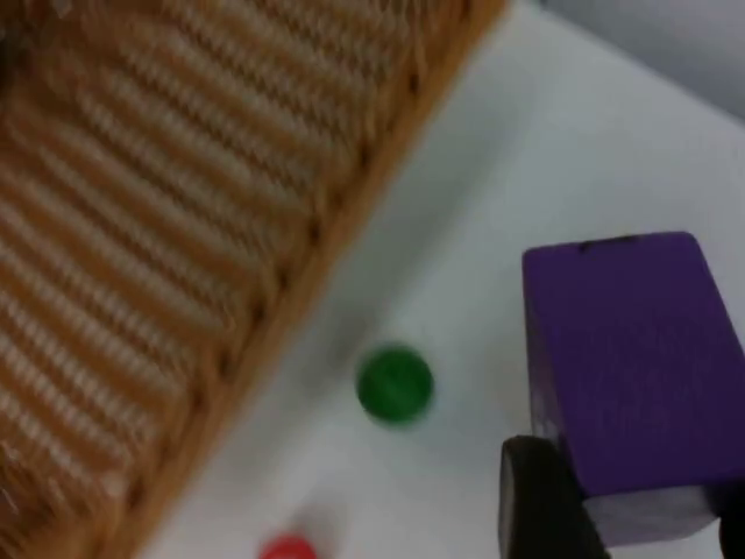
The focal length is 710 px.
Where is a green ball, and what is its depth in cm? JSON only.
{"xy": [394, 381], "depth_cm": 38.6}
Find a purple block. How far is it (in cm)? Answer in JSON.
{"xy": [637, 360], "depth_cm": 12.2}
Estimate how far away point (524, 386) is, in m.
0.42
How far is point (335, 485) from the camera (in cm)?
40.2
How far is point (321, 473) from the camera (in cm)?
40.5
